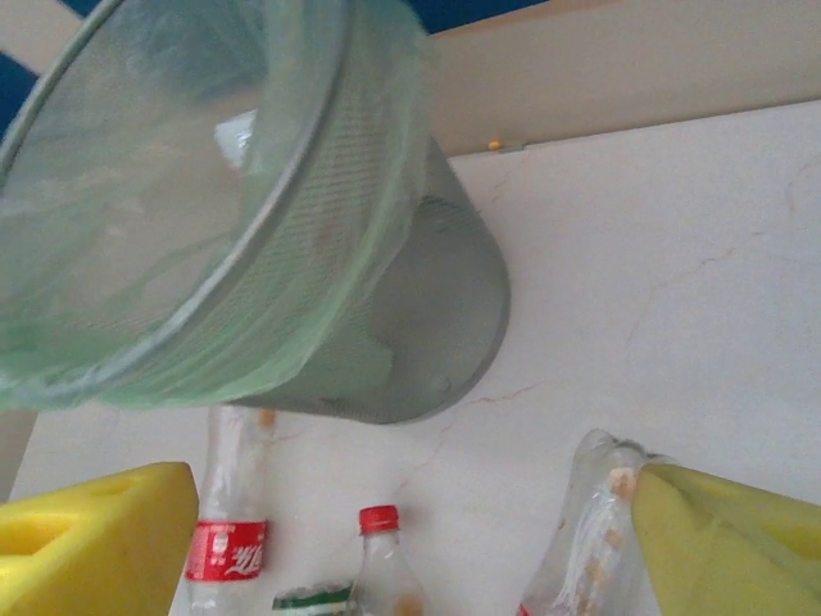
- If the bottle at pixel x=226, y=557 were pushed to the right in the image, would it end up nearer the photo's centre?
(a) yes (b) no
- (a) yes
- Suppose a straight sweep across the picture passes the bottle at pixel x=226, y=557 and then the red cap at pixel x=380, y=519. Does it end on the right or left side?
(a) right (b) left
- (a) right
